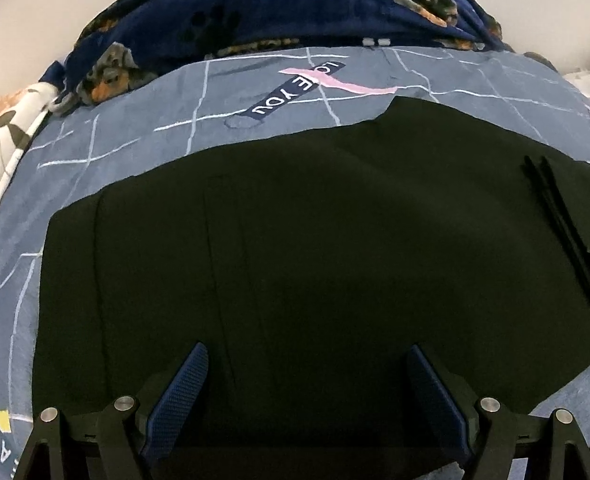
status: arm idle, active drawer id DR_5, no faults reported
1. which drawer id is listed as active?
DR_5
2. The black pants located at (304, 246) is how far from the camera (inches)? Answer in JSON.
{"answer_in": 5.3}
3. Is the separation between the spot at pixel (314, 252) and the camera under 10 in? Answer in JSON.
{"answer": true}
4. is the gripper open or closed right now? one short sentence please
the gripper is open, with its two fingers spread well apart.
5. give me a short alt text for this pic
dark garment laid on a bed under a gripper
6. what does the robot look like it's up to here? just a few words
handling or folding dark clothing
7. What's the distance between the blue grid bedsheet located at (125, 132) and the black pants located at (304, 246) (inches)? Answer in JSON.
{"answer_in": 9.6}
